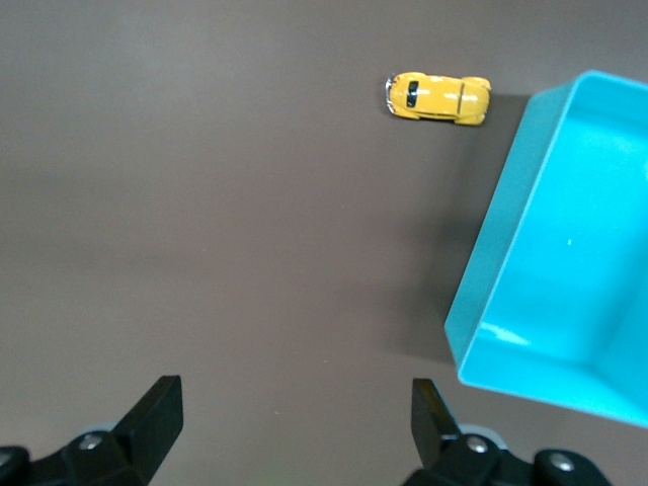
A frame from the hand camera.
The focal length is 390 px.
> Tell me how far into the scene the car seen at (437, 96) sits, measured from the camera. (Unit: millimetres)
411
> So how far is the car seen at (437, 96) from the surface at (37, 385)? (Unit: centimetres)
65.6
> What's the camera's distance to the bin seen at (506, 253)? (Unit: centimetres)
36.2
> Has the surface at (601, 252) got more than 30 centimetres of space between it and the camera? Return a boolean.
True
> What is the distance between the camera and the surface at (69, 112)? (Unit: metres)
0.446
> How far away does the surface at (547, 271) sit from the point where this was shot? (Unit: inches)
19.1
